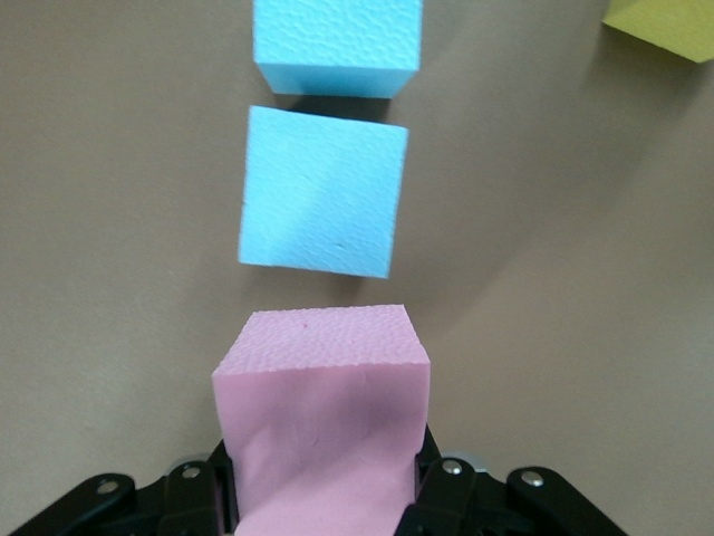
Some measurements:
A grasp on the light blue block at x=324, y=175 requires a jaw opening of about 5.8 cm.
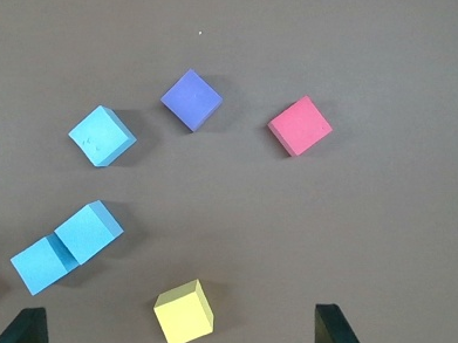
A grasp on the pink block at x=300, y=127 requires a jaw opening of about 6.4 cm.
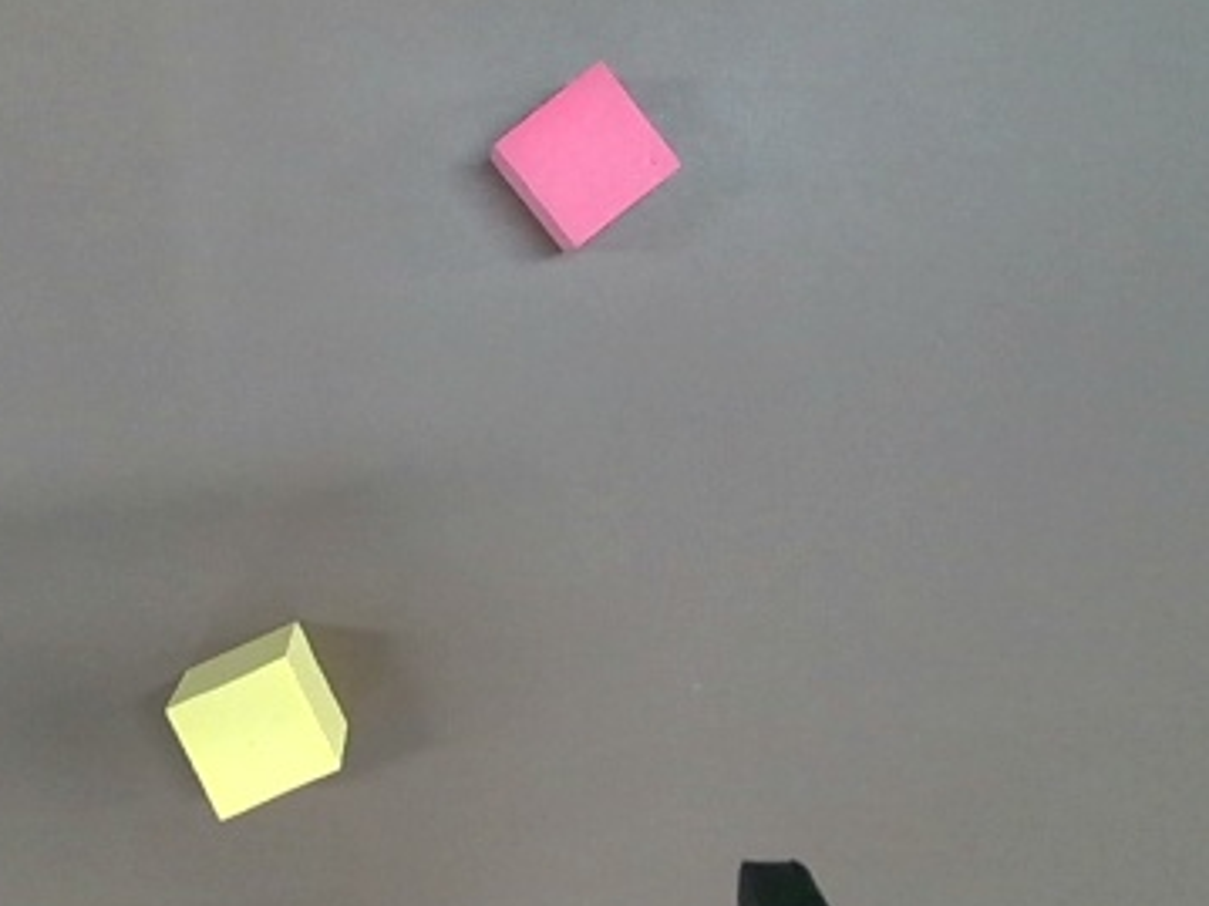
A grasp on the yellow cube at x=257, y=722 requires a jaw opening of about 7.1 cm.
